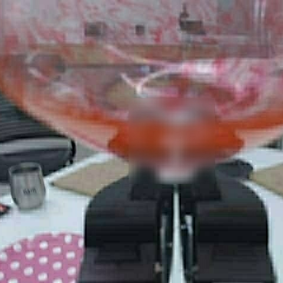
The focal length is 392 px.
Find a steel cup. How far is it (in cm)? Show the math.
Location: (26, 185)
Edges: (10, 189), (44, 182)
Size in pixels = √((44 - 10)² + (189 - 182)²) = 35 px
Physical size ≈ 8.1 cm
Distance from the camera = focal length × physical size / size in pixels = 392 × 8.1 / 35 = 90.7 cm
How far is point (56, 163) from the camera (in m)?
2.041
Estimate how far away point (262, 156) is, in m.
1.320
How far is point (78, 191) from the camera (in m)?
1.060
